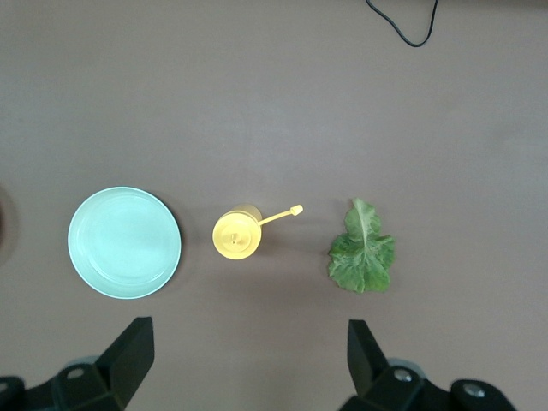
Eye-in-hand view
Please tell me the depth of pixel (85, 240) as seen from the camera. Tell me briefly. The camera is 23.0 inches from pixel (85, 240).
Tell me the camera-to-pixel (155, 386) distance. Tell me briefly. It's 24.5 inches away.
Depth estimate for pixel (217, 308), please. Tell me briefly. It's 24.0 inches away.
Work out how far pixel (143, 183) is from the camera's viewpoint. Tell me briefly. 23.3 inches from the camera.
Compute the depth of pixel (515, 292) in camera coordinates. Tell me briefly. I'd say 23.6 inches.
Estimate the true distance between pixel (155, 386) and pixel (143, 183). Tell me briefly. I'd say 15.1 inches.
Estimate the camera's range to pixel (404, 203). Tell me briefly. About 23.2 inches from the camera.
